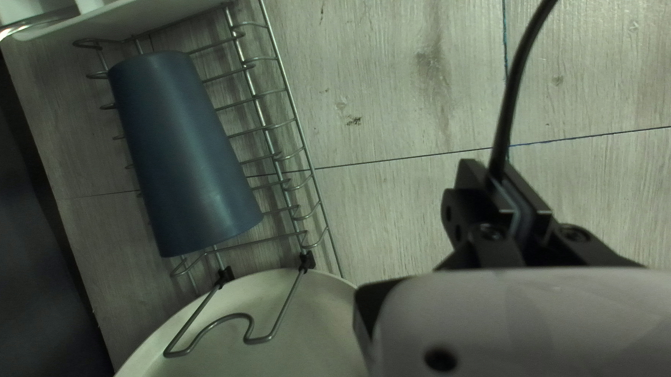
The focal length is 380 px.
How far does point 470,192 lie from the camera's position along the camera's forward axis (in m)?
0.140

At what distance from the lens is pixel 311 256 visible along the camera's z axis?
0.379 m

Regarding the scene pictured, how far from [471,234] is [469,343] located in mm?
51

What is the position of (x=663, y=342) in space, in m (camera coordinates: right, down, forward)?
(0.059, 0.027, 0.066)

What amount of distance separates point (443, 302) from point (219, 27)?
0.331 m

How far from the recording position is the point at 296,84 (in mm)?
339

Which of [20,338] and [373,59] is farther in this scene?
[20,338]

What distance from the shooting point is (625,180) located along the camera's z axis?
323mm

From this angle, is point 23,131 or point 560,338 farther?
point 23,131

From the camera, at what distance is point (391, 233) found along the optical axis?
1.201 feet

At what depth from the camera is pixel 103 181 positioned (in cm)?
39.2

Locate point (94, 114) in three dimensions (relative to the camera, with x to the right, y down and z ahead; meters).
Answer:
(-0.237, -0.073, 0.373)

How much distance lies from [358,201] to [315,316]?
0.374 feet

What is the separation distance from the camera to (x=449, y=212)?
0.476 feet

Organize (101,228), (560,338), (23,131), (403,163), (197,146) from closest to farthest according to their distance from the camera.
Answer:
(560,338) → (197,146) → (403,163) → (101,228) → (23,131)

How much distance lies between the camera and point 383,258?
37.4 cm

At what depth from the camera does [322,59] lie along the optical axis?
32.9cm

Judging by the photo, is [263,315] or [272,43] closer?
[272,43]

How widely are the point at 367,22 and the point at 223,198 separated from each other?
18.9 centimetres

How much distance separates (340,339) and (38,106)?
0.375 meters

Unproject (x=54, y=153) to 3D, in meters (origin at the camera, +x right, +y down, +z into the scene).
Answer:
(-0.291, -0.037, 0.392)

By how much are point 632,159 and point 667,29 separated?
0.103 m

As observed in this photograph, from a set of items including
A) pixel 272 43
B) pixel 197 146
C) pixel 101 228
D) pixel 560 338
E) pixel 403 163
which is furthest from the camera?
pixel 101 228
